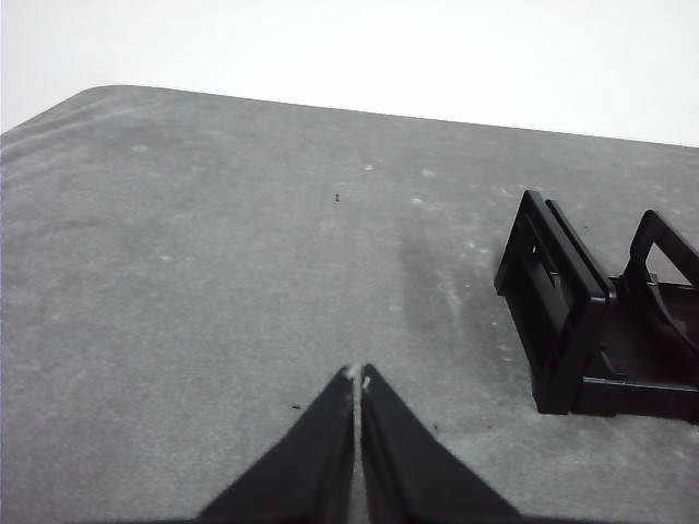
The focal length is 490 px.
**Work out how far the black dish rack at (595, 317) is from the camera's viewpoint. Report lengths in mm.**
That's 235mm.

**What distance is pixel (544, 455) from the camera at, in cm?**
Pixel (544, 455) sits about 25.0cm away.

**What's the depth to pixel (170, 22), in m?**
Depth: 0.646m.

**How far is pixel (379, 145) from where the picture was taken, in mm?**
The camera is 602mm from pixel (379, 145).

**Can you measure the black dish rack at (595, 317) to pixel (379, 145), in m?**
Estimated: 0.413m.

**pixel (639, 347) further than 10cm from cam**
yes

